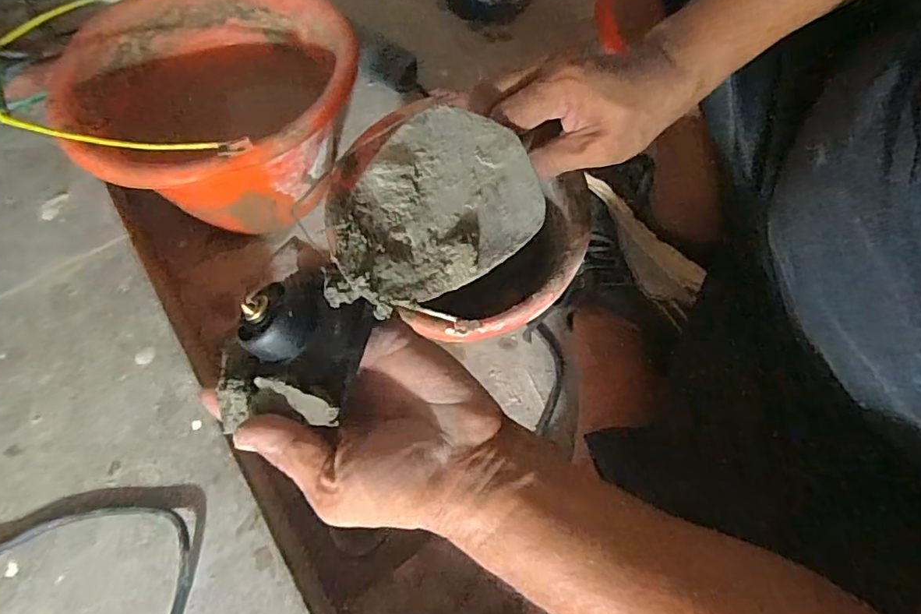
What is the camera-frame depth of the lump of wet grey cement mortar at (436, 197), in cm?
31.8
